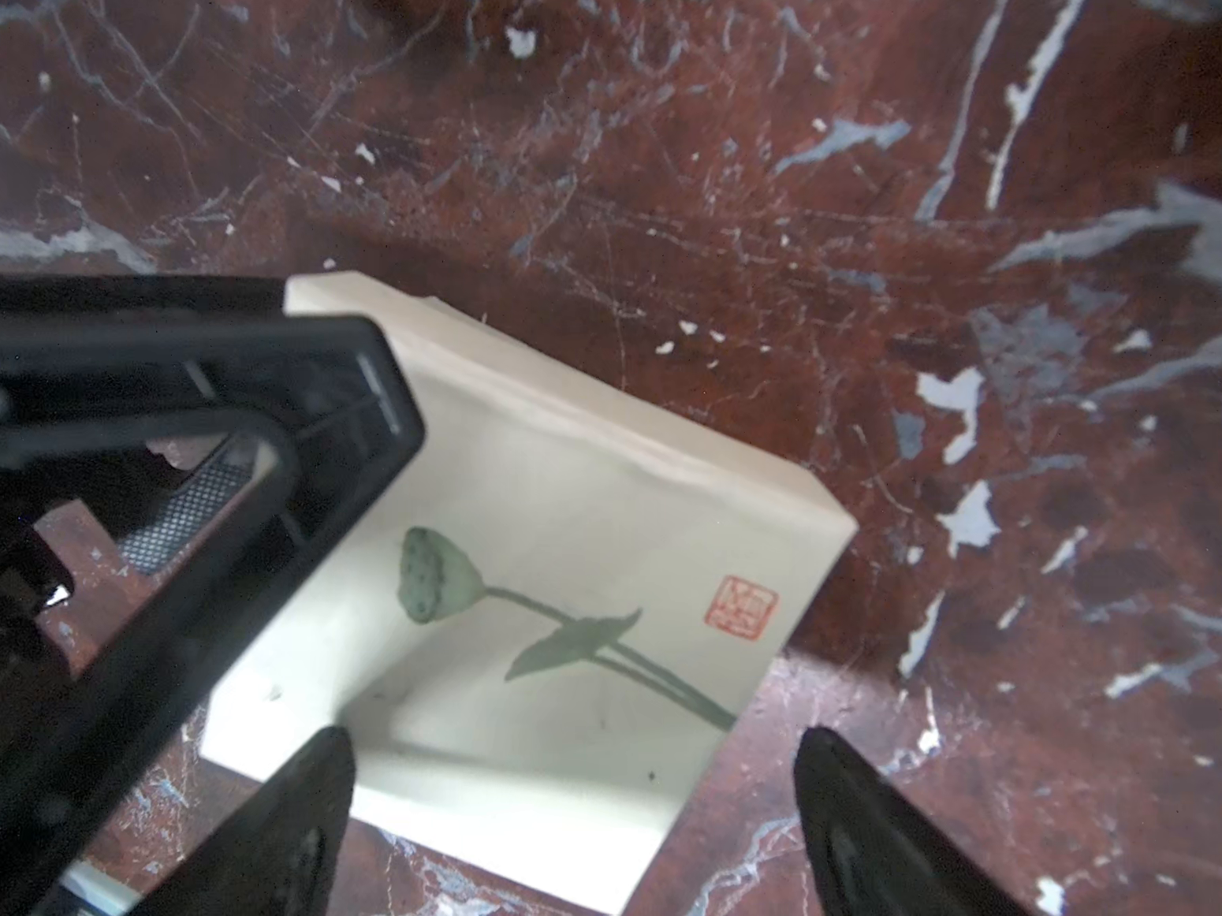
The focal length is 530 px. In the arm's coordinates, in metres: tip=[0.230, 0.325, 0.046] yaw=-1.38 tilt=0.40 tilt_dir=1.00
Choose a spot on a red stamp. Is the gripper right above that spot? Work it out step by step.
Red stamp: at (741, 608)
Spot straight below the gripper: (572, 749)
Error right in the picture ≈ 0.027 m
Error up in the picture ≈ 0.029 m
Picture right, in the arm's axes = (cos(yaw), sin(yaw)) = (cos(-1.38), sin(-1.38)) = (0.190, -0.982)
Picture up, in the arm's axes = (-sin(yaw), cos(yaw)) = (0.982, 0.190)
Move = error right × picture right + error up × picture up = 0.027 × (0.190, -0.982) + 0.029 × (0.982, 0.190) = (0.034, -0.021) m
Target = tip + move = (0.230, 0.325) + (0.034, -0.021) = (0.264, 0.304) m
Distance to move = √(0.034² + (-0.021)²) = 0.040 m
Lined up (within 0.02 m)? 0.040 ≥ 0.02, so no
